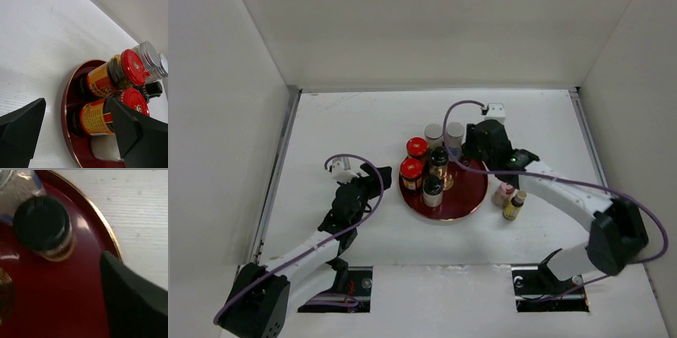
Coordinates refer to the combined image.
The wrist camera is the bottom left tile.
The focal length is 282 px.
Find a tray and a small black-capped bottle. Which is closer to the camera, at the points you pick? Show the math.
Tray: at (54, 335), depth ≈ 28.9 cm
Small black-capped bottle: at (42, 224), depth ≈ 19.6 cm
Depths: 19.6 < 28.9
Closer to the camera: small black-capped bottle
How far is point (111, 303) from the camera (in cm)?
11.1
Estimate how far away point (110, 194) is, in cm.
30.4
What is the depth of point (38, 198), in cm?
20.3
